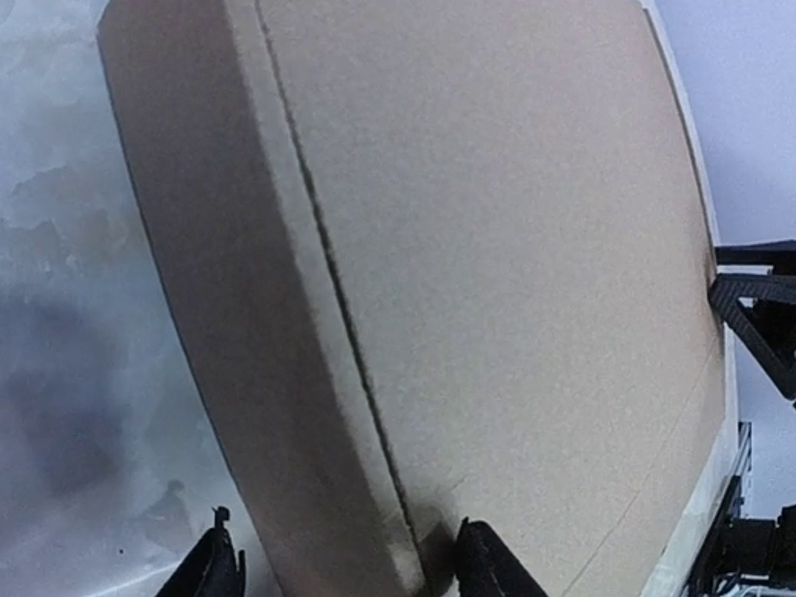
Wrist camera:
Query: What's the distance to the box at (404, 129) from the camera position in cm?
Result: It's 9.5 centimetres away.
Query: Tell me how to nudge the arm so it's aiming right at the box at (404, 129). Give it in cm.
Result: Jog 1.1 centimetres right and 7.0 centimetres up.
